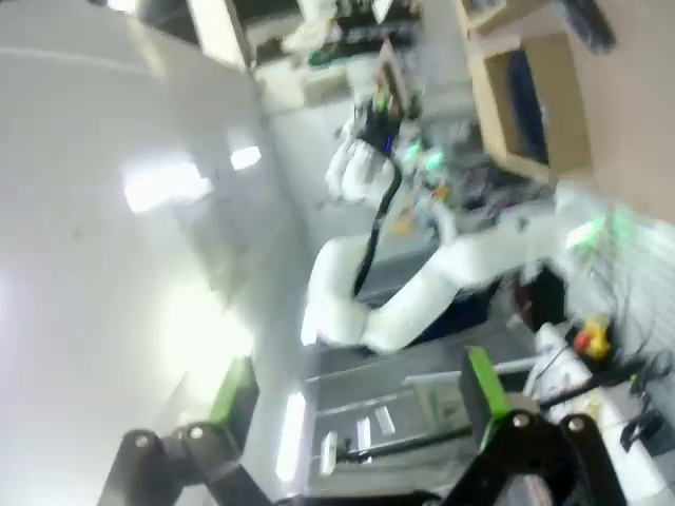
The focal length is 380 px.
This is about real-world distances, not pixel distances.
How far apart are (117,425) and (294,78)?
5.468m

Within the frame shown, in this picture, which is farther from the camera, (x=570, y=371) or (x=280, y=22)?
(x=280, y=22)

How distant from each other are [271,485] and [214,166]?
292.6 centimetres

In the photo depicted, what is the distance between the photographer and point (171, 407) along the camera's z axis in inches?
75.09

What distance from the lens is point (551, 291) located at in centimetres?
205.0

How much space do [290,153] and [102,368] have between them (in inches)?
192.17

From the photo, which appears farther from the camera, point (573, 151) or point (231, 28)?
point (231, 28)

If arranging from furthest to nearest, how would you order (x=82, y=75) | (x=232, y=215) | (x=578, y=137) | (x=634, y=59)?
(x=232, y=215)
(x=82, y=75)
(x=578, y=137)
(x=634, y=59)

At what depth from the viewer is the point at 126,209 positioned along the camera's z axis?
2029 mm

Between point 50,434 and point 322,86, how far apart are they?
567.9 centimetres

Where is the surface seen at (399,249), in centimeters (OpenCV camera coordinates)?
(86.6, -15.5, 529.5)

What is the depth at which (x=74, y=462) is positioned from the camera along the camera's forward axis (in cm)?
115.3

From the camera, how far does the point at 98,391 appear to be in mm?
1445

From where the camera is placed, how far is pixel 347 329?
89.2cm

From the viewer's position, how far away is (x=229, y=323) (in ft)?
9.591

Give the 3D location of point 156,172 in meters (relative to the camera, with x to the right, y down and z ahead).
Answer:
(-1.301, -0.631, 2.456)

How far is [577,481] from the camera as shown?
7.0 cm

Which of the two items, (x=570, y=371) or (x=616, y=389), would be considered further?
(x=570, y=371)

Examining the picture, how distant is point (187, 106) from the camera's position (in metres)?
3.172

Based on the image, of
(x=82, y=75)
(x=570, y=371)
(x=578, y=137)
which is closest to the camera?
(x=578, y=137)

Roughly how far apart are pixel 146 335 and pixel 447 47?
3442mm

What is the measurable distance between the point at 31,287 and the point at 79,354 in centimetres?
38.3

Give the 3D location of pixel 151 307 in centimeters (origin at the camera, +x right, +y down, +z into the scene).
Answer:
(-110.6, 27.9, 204.7)
